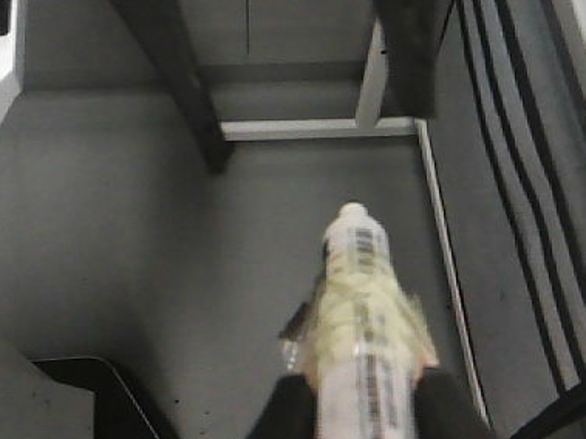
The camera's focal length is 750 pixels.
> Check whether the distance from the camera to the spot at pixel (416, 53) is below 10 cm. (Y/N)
N
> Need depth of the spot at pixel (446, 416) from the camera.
approximately 9.5 cm
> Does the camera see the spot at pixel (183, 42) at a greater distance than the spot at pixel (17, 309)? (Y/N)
N
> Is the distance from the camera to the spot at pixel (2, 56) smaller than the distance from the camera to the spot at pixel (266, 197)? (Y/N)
Y
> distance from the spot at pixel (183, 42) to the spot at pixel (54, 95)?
approximately 127.1 cm
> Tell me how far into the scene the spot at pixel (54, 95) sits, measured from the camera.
approximately 137.5 cm
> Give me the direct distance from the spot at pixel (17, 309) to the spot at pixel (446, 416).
approximately 118.0 cm
